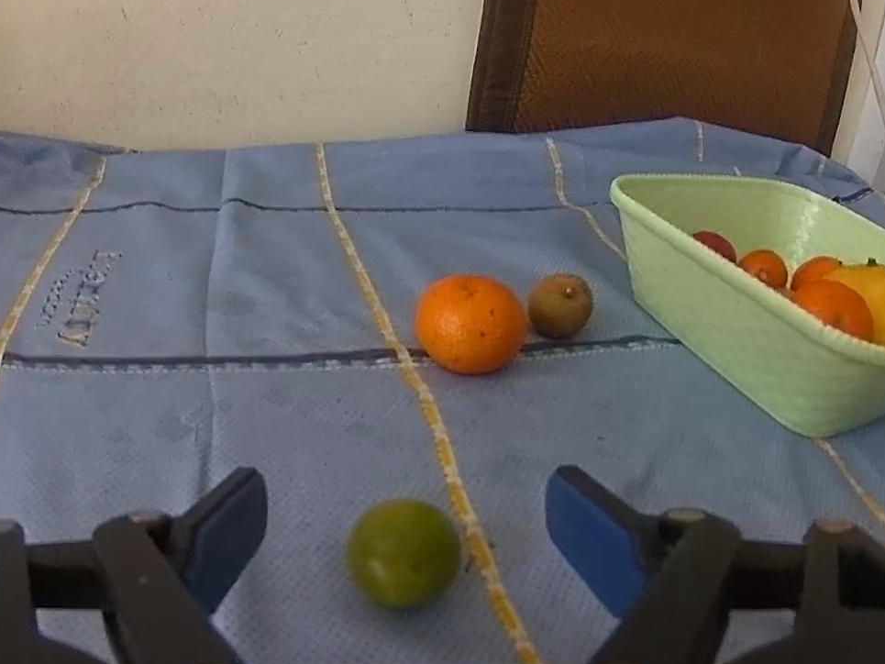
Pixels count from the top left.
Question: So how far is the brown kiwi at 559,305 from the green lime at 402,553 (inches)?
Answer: roughly 5.8in

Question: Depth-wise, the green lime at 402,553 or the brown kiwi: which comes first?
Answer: the green lime

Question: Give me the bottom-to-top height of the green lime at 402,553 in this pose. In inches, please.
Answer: roughly 0.8in

